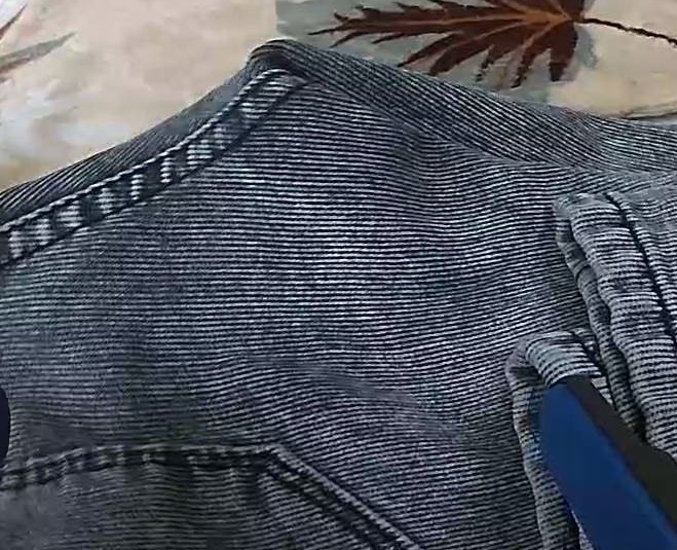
**Based on this photo, what's the distance between the point at x=503, y=85 and the point at x=670, y=381 in inches?**
4.8

**Based on this photo, what's the distance between the point at x=496, y=506 and the point at x=644, y=51 in inches?**
6.8

**Based on this photo, what's the distance between the point at x=120, y=463 and the point at x=130, y=161 in inches?**
2.9

**Which one is more in the foreground, the point at x=670, y=381 or the point at x=655, y=190?**
point at x=670, y=381

**I need to know which is nearer the camera, the point at x=120, y=463 or the point at x=644, y=51.**
point at x=120, y=463

**What depth does the camera see the point at x=496, y=506 at in inches?**
4.8

